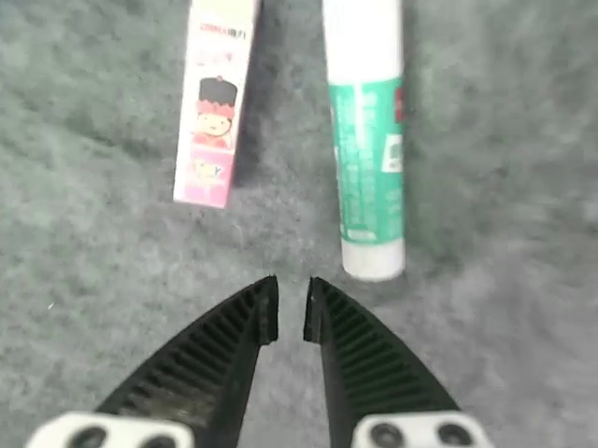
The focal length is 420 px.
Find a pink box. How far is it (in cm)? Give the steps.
Pixel: (220, 25)
Edge pixels: (182, 95), (242, 104)
Size in the image = sqrt((242 - 182)^2 + (104 - 95)^2) = 61 px
True size: about 1.6 cm
Distance = focal length * true size / size in the image = 420 * 1.6 / 61 = 11.0 cm
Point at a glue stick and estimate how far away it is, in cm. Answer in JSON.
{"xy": [362, 32], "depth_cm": 10.5}
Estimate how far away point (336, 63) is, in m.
0.11
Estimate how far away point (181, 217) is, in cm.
14.1
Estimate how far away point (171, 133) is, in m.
0.13
